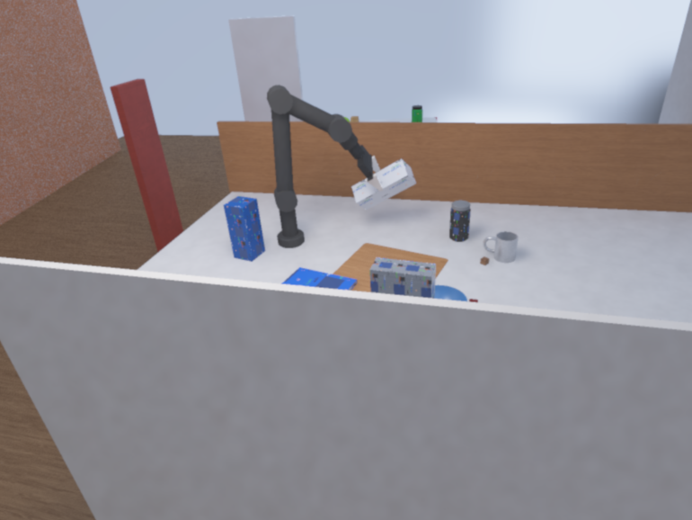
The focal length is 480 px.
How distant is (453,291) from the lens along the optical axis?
130.1cm

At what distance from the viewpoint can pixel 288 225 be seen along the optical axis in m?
1.615

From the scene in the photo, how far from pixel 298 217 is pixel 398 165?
0.471 metres

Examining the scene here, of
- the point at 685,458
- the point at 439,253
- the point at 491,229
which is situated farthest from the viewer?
the point at 491,229

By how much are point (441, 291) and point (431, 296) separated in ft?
0.822

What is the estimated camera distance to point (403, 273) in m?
1.058

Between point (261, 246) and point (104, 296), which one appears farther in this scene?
point (261, 246)

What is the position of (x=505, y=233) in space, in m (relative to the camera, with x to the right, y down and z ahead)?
(0.498, -0.083, 1.490)

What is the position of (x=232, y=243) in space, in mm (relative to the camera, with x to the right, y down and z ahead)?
(-373, -55, 1574)

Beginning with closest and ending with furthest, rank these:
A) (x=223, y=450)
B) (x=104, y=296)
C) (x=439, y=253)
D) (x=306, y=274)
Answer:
(x=104, y=296) < (x=223, y=450) < (x=306, y=274) < (x=439, y=253)

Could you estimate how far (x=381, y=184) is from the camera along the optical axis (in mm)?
1613

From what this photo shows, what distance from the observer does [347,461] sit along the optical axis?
103.5cm

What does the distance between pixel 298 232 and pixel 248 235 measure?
19.9 centimetres

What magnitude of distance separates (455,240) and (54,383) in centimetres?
121.9

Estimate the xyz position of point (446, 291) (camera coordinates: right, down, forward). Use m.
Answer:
(0.275, 0.085, 1.312)

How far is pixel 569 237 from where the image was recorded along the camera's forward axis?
5.202 ft

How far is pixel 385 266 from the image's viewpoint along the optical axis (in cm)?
108.7

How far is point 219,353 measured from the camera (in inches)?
38.06

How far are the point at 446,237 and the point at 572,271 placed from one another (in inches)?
16.31

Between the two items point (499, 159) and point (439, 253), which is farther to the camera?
point (499, 159)

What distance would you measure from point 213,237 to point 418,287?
950 millimetres

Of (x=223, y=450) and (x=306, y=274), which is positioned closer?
(x=223, y=450)

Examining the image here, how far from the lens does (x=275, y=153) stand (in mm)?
1505
